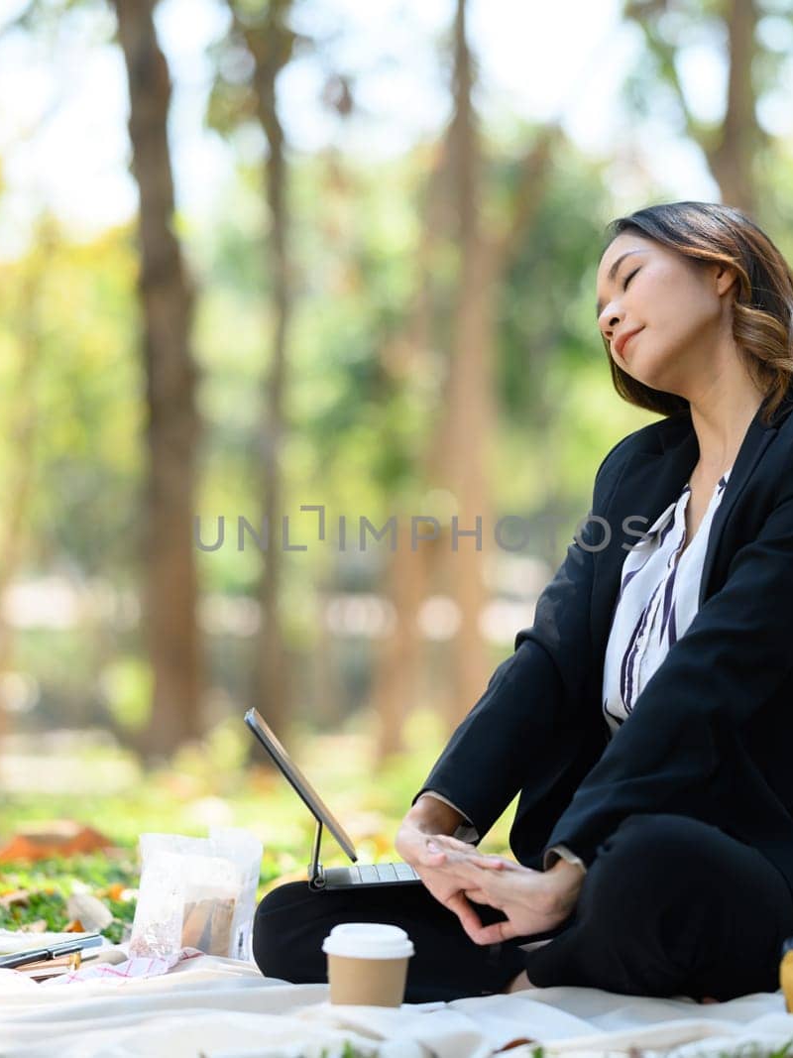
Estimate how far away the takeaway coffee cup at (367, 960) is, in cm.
290.2
